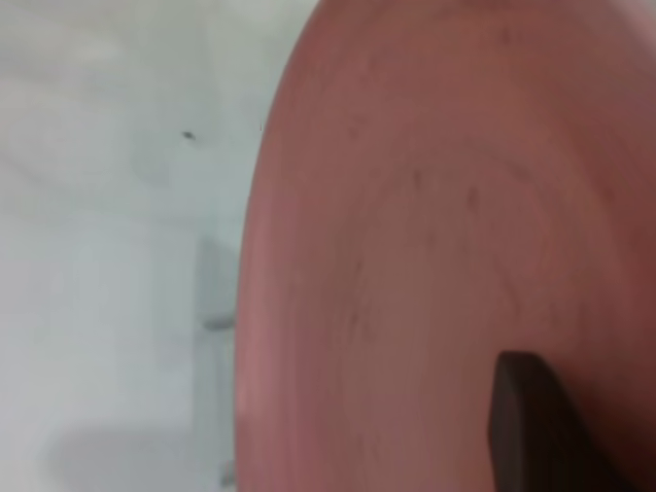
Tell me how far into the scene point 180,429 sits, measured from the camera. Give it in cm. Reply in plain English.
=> 35.1 cm.
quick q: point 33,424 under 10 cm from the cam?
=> no
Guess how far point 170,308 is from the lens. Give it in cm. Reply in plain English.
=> Its depth is about 36.5 cm.
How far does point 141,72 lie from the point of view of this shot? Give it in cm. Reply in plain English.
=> About 39.6 cm.
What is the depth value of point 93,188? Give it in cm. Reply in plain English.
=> Roughly 36.6 cm.
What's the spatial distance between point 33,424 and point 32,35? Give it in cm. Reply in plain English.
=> About 22.5 cm apart.
